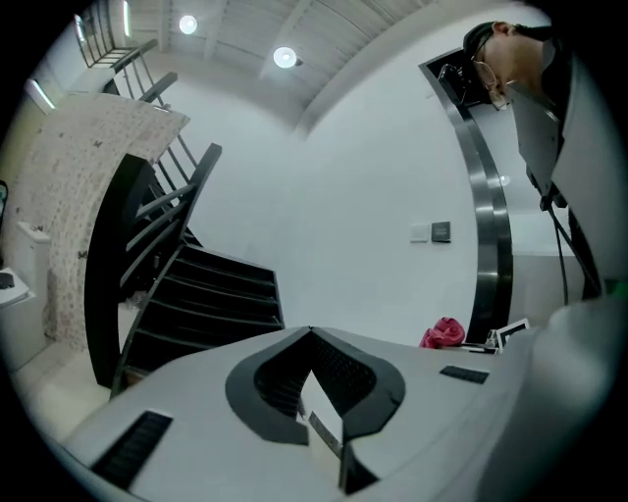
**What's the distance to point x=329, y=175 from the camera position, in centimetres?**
147.4 cm

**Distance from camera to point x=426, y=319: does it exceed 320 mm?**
yes

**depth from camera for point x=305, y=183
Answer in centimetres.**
191.4 cm

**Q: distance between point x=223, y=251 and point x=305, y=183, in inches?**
71.6 in

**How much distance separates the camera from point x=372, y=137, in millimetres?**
1074 mm

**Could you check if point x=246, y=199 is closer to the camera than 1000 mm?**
no

